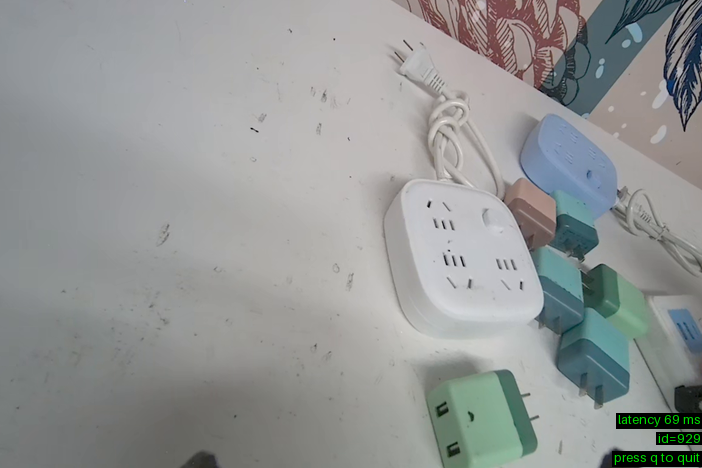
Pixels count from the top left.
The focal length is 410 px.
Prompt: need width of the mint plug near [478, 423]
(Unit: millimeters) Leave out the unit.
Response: 49

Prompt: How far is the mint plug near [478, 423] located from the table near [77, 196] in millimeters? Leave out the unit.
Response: 219

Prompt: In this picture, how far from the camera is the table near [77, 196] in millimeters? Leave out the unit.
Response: 196

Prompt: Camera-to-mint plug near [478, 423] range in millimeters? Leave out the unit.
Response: 202

